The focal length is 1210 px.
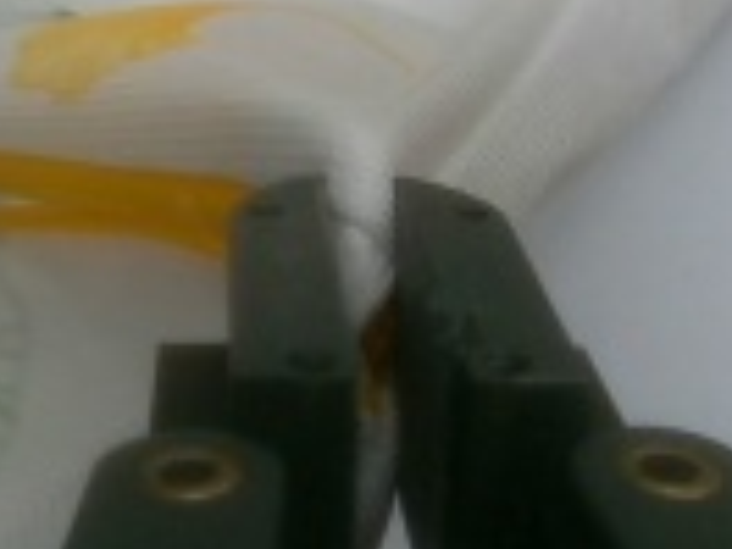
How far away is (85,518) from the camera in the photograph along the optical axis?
2.64 inches

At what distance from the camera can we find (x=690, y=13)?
300mm

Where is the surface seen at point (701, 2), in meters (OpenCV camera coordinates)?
(0.082, -0.067, 0.303)

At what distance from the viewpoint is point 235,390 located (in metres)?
0.081

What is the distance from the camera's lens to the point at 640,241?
0.897 ft

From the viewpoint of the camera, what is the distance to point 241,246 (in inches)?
4.02

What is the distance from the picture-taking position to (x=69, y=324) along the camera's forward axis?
22.0 centimetres

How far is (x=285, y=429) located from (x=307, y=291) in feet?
0.047

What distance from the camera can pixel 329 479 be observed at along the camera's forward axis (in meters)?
0.082

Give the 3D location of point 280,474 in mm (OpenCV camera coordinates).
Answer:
(-5, 12, 73)

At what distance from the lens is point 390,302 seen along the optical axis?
0.334 feet

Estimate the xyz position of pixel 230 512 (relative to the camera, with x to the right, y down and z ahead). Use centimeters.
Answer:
(-0.8, 1.3, 6.9)

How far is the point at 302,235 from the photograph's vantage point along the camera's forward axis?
105 millimetres
